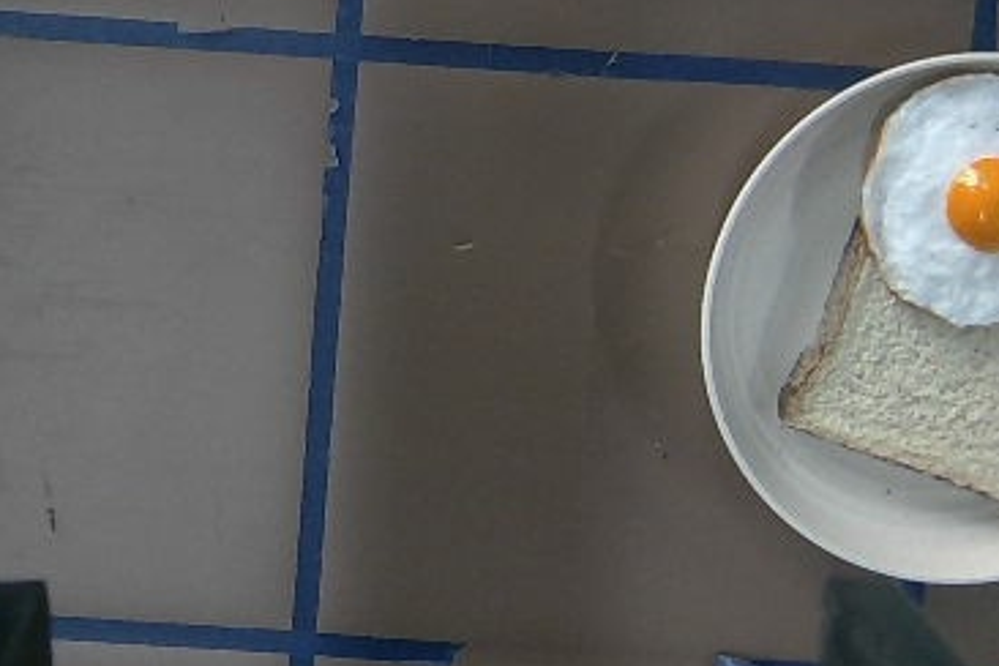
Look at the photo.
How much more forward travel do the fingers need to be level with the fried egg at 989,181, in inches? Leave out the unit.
11.5

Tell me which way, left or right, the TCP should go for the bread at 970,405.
right

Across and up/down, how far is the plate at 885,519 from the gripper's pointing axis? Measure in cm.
right by 20.1 and down by 11.5

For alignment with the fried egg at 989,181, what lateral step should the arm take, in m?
right by 0.223

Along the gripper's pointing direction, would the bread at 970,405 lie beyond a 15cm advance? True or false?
True

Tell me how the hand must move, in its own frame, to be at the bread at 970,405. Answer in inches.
right by 9.0, down by 2.7 and forward by 12.0

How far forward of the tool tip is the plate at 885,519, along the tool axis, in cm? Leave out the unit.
31.2

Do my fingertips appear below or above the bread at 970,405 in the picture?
Below

